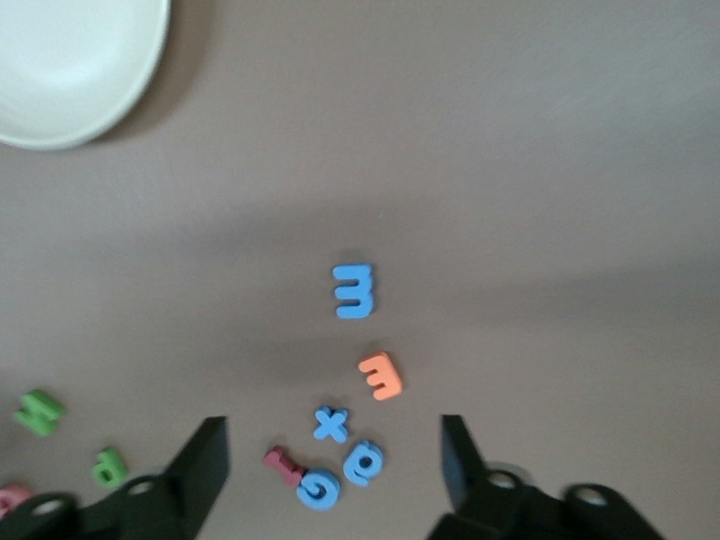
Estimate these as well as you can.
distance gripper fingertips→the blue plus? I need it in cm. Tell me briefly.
roughly 16.0 cm
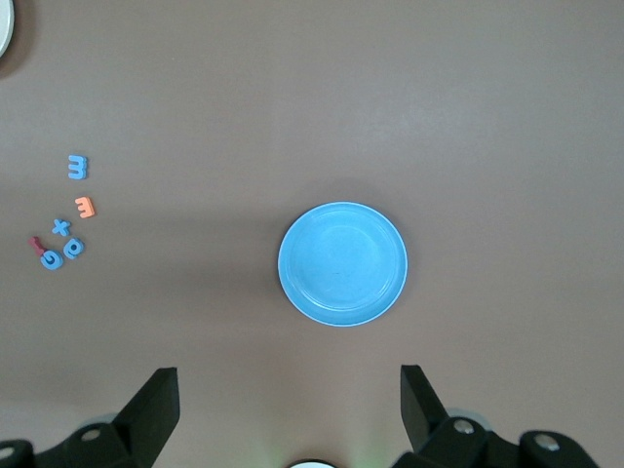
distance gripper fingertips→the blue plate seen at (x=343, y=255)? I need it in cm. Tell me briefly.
roughly 43.4 cm
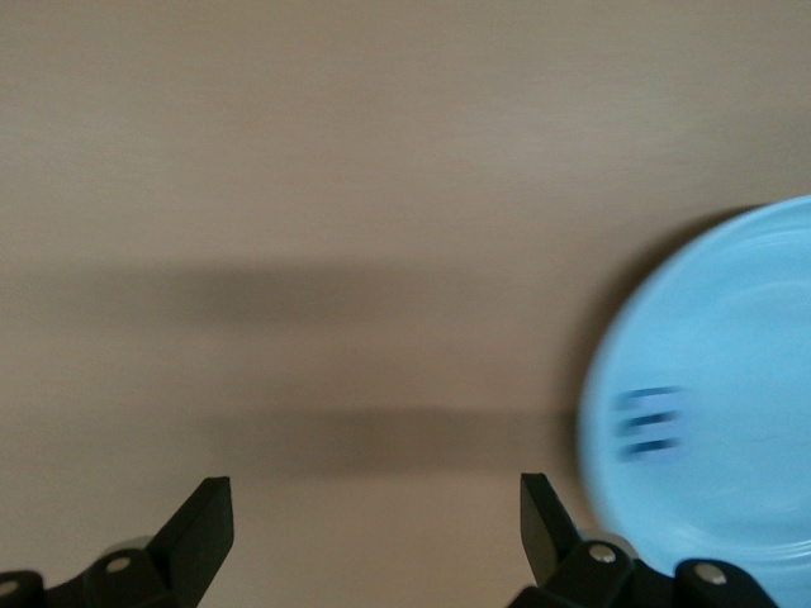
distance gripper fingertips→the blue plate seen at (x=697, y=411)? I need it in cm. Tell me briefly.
roughly 16.2 cm
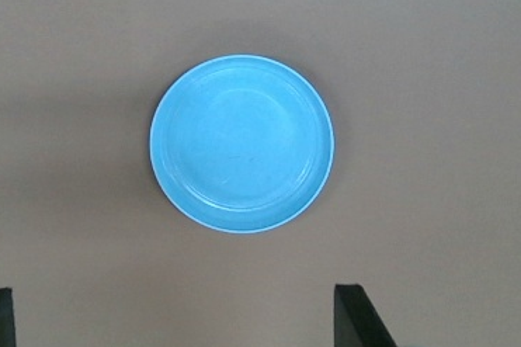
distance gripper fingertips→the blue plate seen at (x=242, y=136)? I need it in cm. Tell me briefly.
roughly 44.0 cm
